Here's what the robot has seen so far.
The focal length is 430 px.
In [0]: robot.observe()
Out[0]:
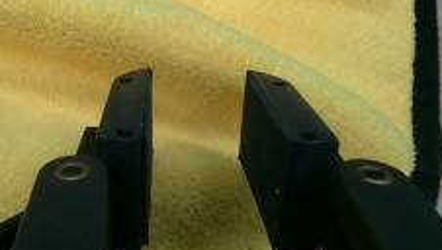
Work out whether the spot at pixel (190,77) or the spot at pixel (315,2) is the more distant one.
the spot at pixel (315,2)
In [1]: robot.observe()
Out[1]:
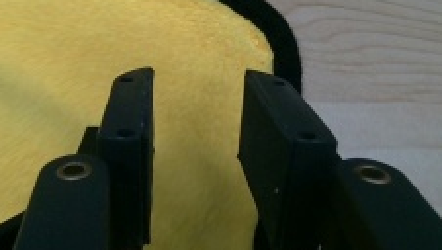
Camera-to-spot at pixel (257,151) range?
~3.6 inches
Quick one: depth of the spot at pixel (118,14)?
~5.5 inches
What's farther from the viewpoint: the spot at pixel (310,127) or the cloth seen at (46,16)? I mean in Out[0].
the cloth seen at (46,16)
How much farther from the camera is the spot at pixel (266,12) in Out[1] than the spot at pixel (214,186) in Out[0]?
1.9 inches
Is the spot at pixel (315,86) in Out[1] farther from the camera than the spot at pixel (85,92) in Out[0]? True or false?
true
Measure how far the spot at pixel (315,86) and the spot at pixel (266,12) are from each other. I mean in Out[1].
~1.2 inches
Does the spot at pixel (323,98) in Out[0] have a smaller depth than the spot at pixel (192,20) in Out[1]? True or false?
true
